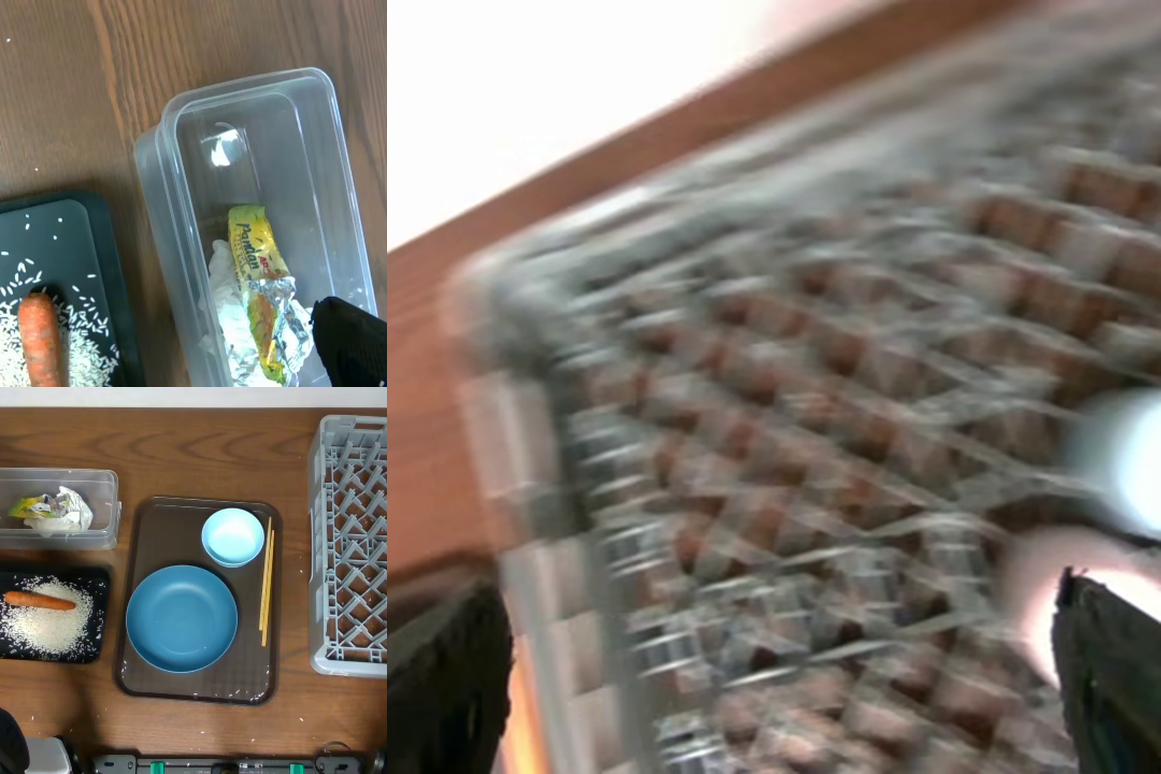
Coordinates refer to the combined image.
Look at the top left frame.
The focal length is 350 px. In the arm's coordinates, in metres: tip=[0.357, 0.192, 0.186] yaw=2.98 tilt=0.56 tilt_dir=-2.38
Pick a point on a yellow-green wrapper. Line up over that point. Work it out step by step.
Yellow-green wrapper: at (257, 273)
Where the gripper would land: (57, 231)
Gap right in the picture: about 0.166 m
Gap up in the picture: about -0.037 m
Picture right, in the arm's axes = (cos(yaw), sin(yaw)) = (cos(2.98), sin(2.98)) = (-0.987, 0.161)
Picture up, in the arm's axes = (-sin(yaw), cos(yaw)) = (-0.161, -0.987)
Move = gap right * picture right + gap up * picture up = 0.166 * (-0.987, 0.161) + (-0.037) * (-0.161, -0.987) = (-0.158, 0.063) m
Target = tip + move = (0.357, 0.192) + (-0.158, 0.063) = (0.199, 0.255) m
Distance to move = sqrt((-0.158)^2 + 0.063^2) = 0.170 m
Lined up to begin with (within 0.02 m)? 0.170 >= 0.02, so no
